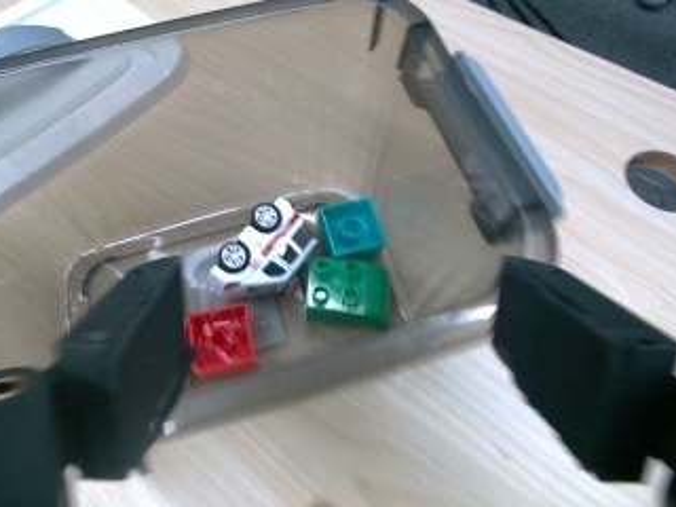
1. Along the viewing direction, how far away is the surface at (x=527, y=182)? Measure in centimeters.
16.0 cm
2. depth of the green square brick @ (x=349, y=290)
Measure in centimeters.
25.1 cm
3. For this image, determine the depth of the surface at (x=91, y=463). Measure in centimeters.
6.6 cm
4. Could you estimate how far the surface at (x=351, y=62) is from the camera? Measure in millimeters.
227 mm
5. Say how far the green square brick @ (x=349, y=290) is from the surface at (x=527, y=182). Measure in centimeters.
11.7 cm
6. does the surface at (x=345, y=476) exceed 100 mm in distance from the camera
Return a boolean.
true
